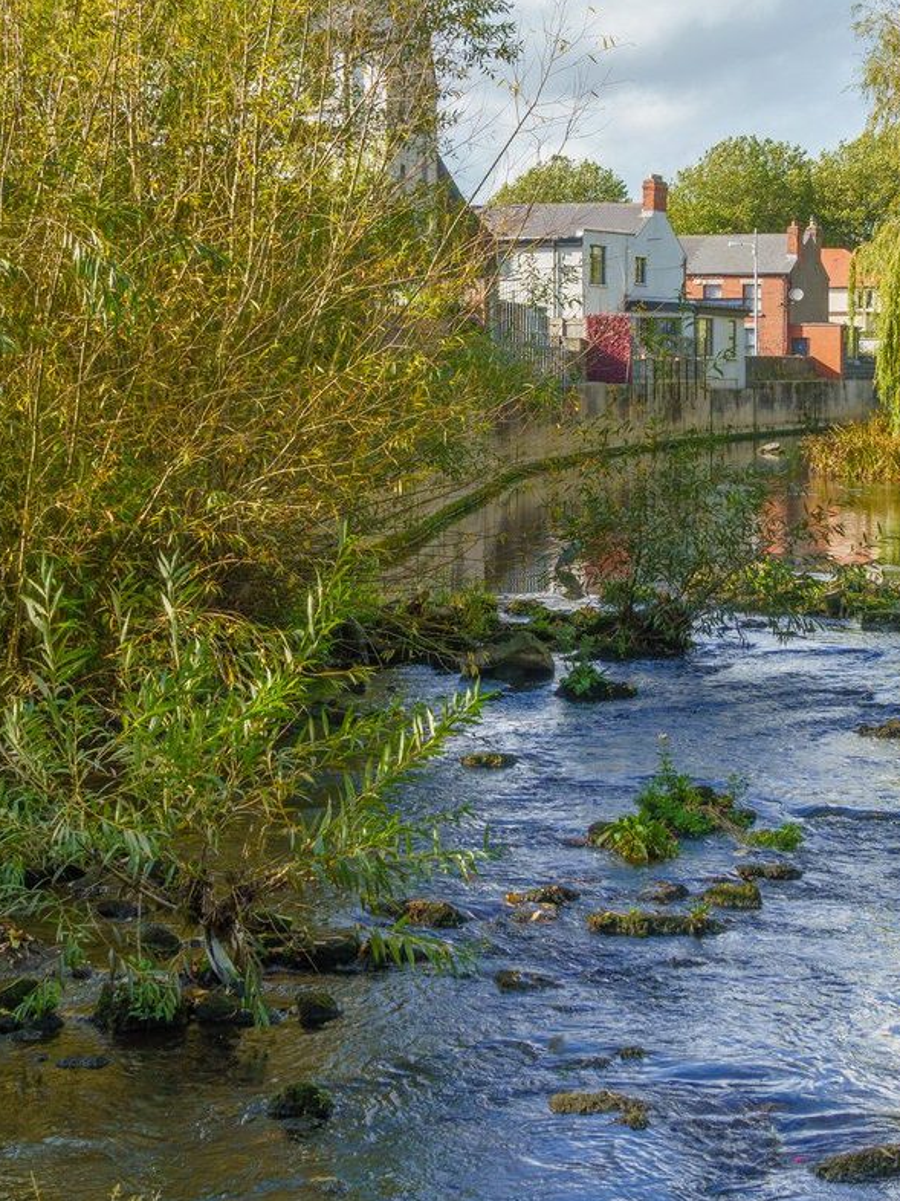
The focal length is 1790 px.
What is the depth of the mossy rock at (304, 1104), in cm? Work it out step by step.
Edge pixels: (268, 1103), (334, 1107)
Actual size ≈ 26.1 cm
Size in pixels = √((334 − 268)² + (1107 − 1103)²) = 66 px
Distance = focal length × actual size / size in pixels = 1790 × 26.1 / 66 = 707.9 cm
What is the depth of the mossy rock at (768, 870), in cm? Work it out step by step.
Edge pixels: (736, 871), (801, 871)
Actual size ≈ 38.7 cm
Size in pixels = 801 − 736 = 65 px
Distance = focal length × actual size / size in pixels = 1790 × 38.7 / 65 = 1065.7 cm
